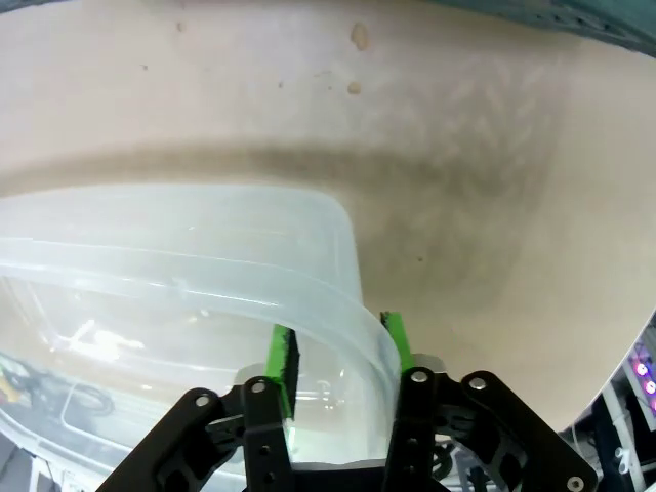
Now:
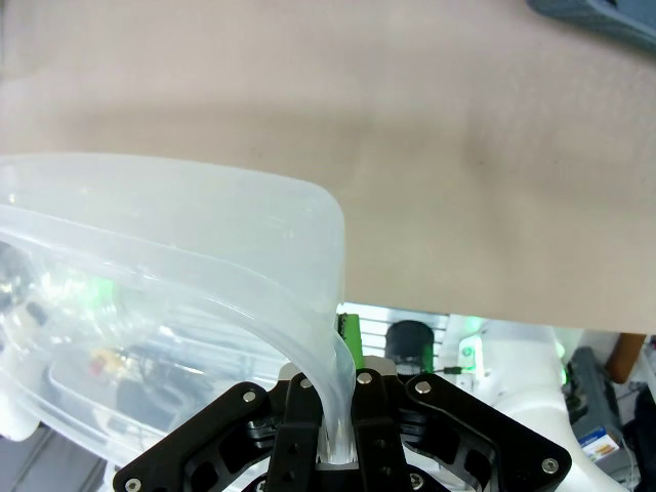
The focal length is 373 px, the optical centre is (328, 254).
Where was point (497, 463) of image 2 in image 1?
on the gripper
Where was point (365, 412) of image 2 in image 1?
on the gripper
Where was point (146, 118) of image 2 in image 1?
out of view
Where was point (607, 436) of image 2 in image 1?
hidden
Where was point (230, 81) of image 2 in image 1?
out of view
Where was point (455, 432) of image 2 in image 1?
on the gripper
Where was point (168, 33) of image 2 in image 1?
out of view
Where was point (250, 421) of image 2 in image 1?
on the gripper
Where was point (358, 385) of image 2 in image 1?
on the gripper
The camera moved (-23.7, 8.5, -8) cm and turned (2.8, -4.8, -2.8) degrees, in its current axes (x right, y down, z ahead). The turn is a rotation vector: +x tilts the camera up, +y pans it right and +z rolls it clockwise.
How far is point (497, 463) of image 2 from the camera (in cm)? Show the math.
In image 1: it moves with the camera, so can't triangulate
Depth ~ 7.3 cm
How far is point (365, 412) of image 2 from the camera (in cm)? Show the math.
In image 1: it moves with the camera, so can't triangulate
Depth ~ 9.4 cm
